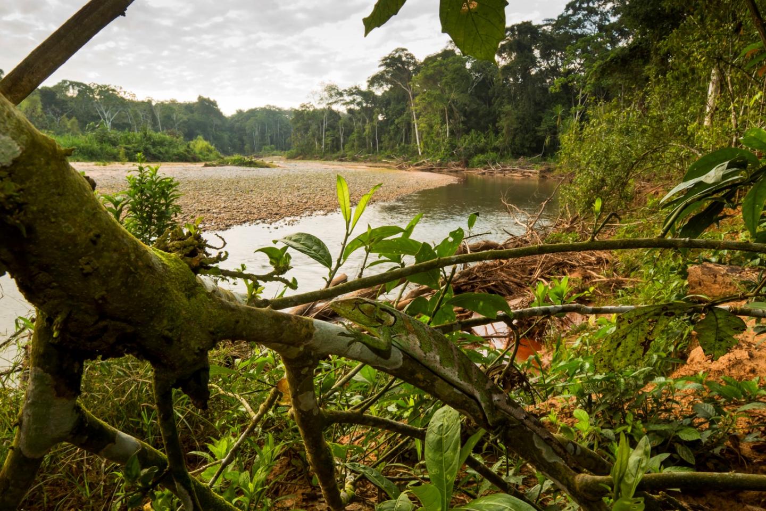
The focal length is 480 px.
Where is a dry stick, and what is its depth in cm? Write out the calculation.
Pixel: (246, 434)
Edge pixels: (208, 486), (278, 388)
Size in the image = √((278 − 208)² + (486 − 388)²) = 120 px
Physical size ≈ 25.0 cm
Distance = focal length × physical size / size in the image = 480 × 25.0 / 120 = 100.0 cm
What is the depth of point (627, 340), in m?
0.994
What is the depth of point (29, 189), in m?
0.818
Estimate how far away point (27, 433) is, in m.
0.849
